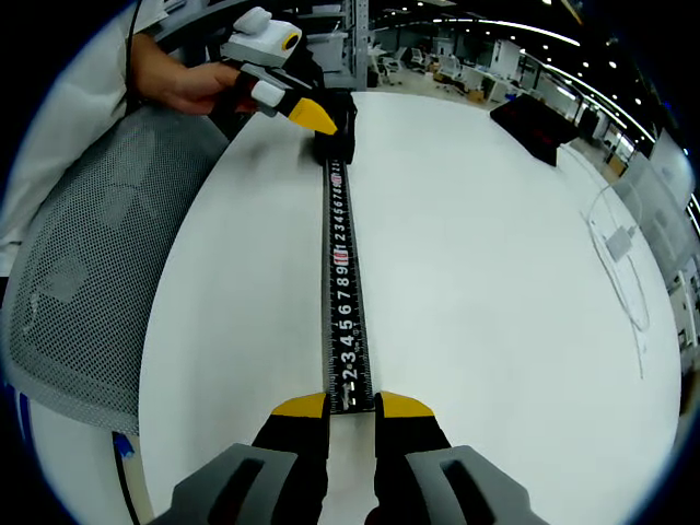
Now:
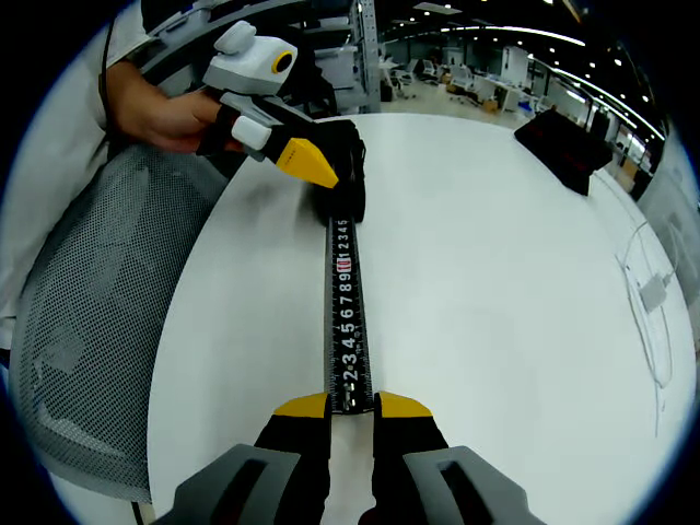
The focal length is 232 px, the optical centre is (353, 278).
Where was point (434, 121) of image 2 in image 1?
[417, 101]
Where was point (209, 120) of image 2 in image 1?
[228, 84]
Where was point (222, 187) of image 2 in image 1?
[226, 145]
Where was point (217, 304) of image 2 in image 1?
[226, 228]
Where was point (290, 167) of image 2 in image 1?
[299, 119]
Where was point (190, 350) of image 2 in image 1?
[198, 268]
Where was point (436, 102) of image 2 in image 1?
[422, 89]
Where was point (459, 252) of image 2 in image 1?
[434, 189]
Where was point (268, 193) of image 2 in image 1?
[267, 148]
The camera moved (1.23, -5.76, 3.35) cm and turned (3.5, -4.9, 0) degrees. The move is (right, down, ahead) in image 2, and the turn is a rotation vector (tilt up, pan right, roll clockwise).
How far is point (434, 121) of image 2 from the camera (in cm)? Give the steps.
Same point in image 1: (417, 101)
Lens distortion: too large to triangulate
Depth by eye ~ 38.9 cm
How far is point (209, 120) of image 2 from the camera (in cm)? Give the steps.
Same point in image 1: (228, 84)
Lens distortion: too large to triangulate
Depth by eye ~ 14.8 cm
